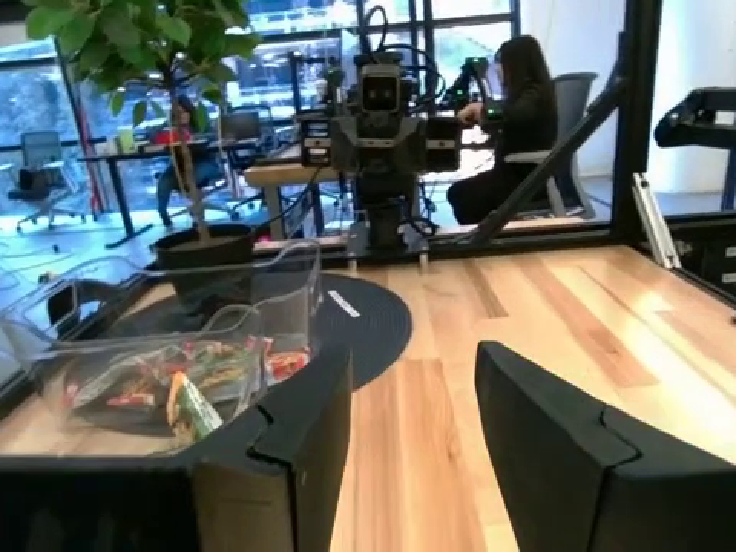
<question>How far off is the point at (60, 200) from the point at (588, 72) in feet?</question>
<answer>14.8</answer>
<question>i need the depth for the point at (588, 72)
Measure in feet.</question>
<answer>7.8</answer>
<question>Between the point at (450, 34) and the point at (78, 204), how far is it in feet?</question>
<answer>12.2</answer>
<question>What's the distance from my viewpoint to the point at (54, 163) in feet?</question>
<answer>14.9</answer>
